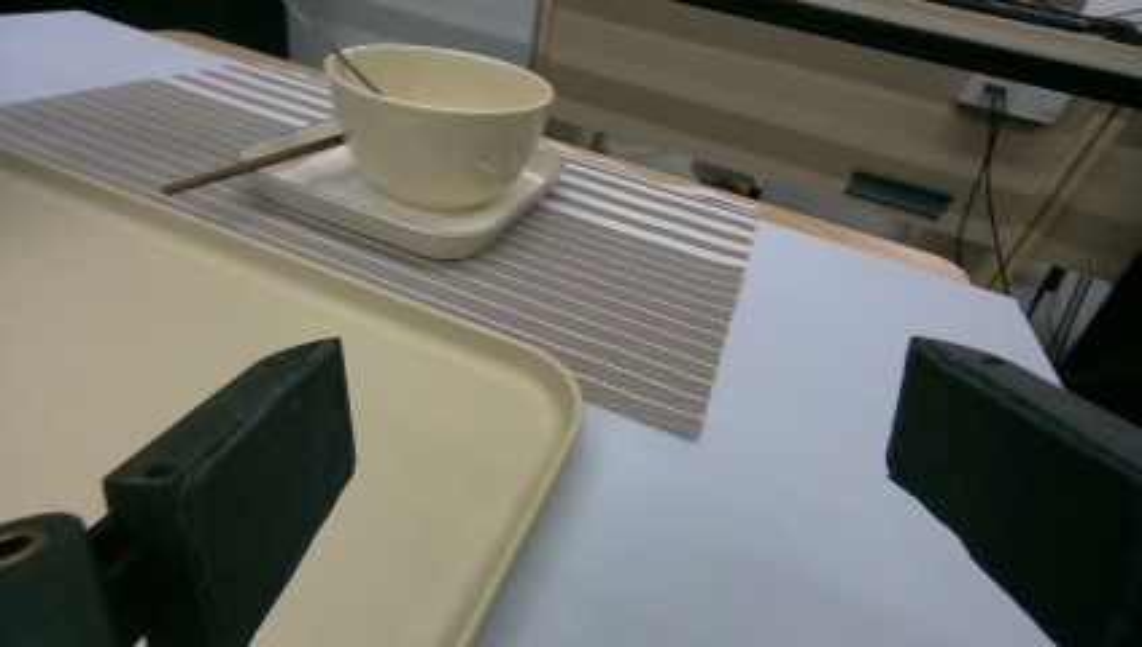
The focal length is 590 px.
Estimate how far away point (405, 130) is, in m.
0.28
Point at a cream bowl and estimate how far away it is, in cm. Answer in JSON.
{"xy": [443, 136], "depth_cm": 27.9}
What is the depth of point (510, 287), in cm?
28.4
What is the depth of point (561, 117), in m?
1.51
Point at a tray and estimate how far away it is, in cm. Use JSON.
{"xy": [152, 303], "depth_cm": 22.6}
